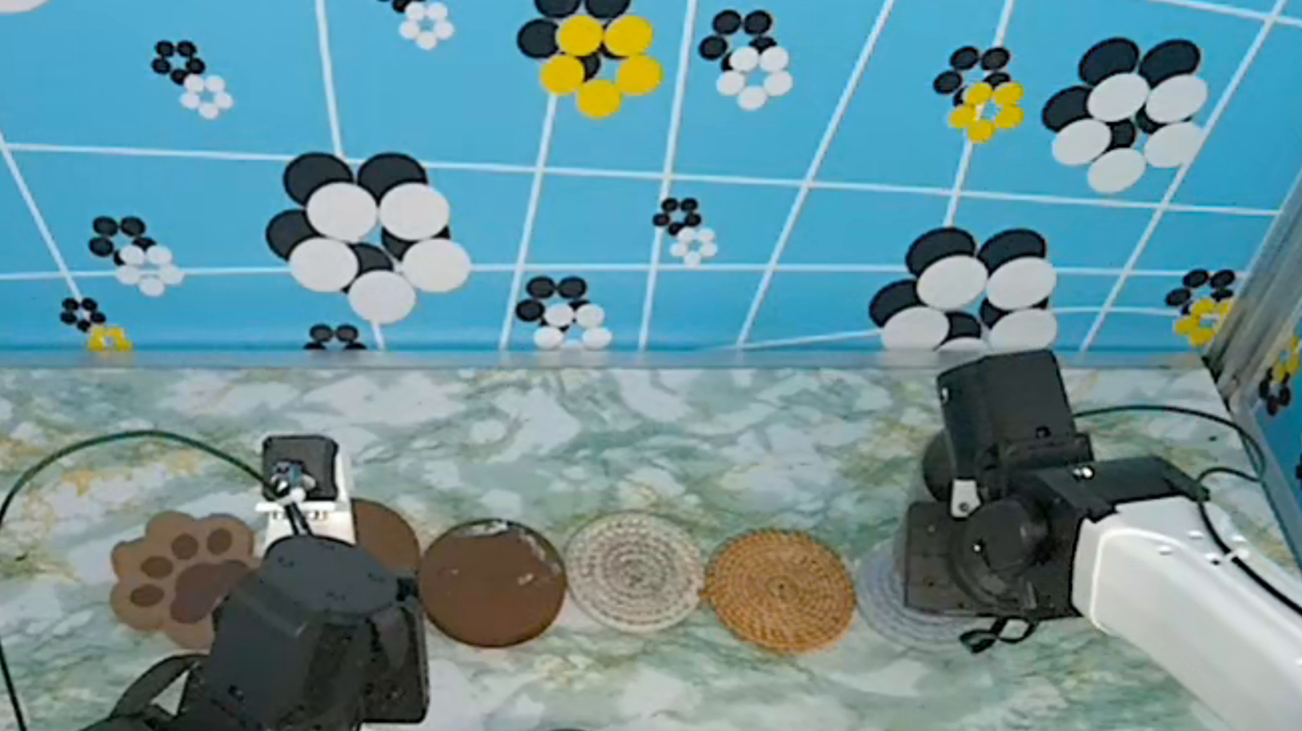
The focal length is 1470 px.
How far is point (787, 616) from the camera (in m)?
1.066
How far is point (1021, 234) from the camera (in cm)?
117.1
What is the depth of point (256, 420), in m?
1.191
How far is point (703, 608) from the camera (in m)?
1.069
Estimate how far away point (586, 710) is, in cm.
102.2
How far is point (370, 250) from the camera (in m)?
1.193
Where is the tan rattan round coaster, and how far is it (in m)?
(777, 590), 1.080 m
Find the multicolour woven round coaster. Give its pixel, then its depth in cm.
(630, 574), 108.5 cm
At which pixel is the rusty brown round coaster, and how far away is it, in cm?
(492, 580), 108.9 cm
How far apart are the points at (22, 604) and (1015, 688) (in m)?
0.716
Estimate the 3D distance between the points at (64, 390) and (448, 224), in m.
0.344
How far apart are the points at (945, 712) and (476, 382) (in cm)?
44.9
